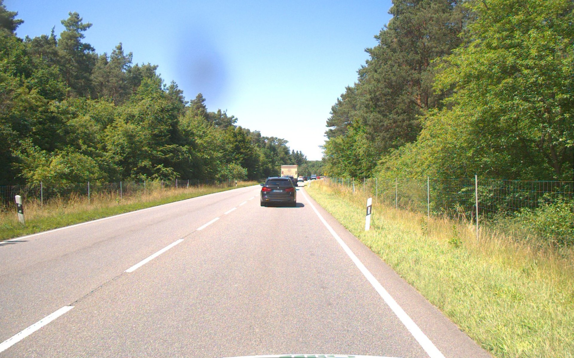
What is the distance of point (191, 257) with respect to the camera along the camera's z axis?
9059 millimetres

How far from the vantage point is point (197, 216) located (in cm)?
1833

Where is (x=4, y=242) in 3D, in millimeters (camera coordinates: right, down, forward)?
(-6542, 1447, 10985)

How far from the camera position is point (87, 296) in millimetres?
6052

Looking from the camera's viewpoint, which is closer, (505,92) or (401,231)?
(401,231)

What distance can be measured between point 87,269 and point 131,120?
4877 cm

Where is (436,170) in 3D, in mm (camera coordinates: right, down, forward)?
(6845, -241, 22744)

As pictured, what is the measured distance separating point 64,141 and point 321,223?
93.3 ft

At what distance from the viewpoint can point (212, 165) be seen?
6614cm

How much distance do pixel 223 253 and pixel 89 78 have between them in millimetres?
58043

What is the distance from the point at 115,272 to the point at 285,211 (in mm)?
14087

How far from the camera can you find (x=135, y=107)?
51192 mm

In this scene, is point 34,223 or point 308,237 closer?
point 308,237

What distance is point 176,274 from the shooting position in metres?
7.50

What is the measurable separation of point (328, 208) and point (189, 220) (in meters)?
8.03

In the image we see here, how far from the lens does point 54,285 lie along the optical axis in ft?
21.9

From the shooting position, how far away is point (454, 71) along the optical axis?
15.8m

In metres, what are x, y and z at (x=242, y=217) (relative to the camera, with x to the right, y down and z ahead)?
(-1.82, 1.48, 17.84)

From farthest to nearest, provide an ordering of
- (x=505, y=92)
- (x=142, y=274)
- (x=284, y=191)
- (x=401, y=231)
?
(x=284, y=191), (x=505, y=92), (x=401, y=231), (x=142, y=274)

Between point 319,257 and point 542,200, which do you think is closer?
point 319,257

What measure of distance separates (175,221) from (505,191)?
12.5 m

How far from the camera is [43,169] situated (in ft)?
82.8

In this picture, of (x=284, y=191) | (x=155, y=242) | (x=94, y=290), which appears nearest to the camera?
(x=94, y=290)
